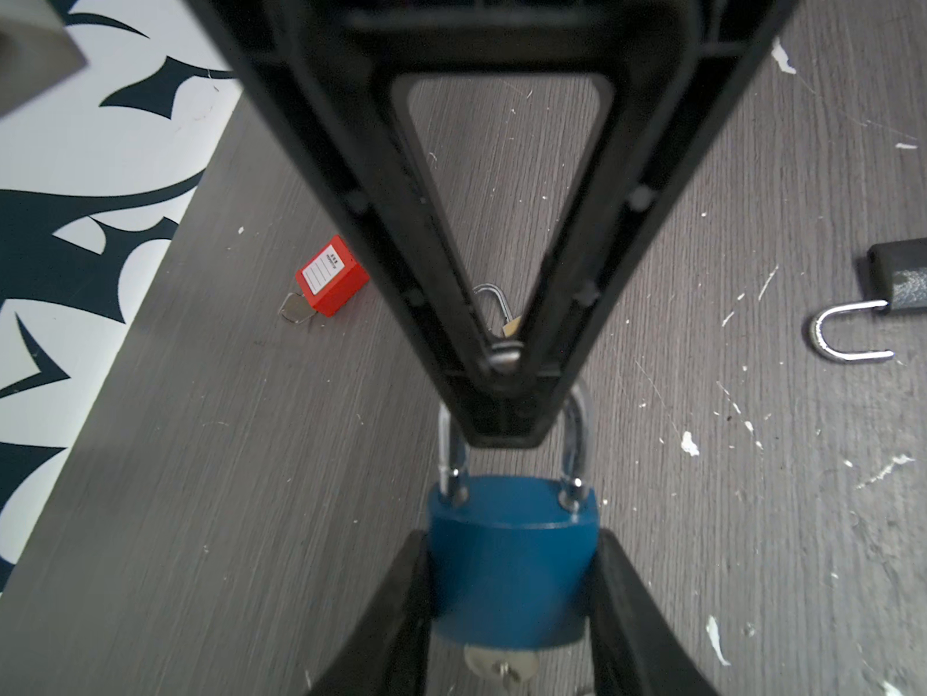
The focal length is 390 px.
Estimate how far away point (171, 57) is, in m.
0.448
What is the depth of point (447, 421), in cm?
8.1
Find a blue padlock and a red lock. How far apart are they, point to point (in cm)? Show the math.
Blue padlock: at (514, 528), depth ≈ 8.1 cm
Red lock: at (332, 276), depth ≈ 28.9 cm
Gap in the image plane ≈ 15.2 cm
Depth gap = 28.9 - 8.1 = 20.8 cm
Straight-line distance = √(gap in the image plane² + depth gap²) = √(15.2² + 20.8²) = 25.8 cm
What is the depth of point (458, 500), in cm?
8.6
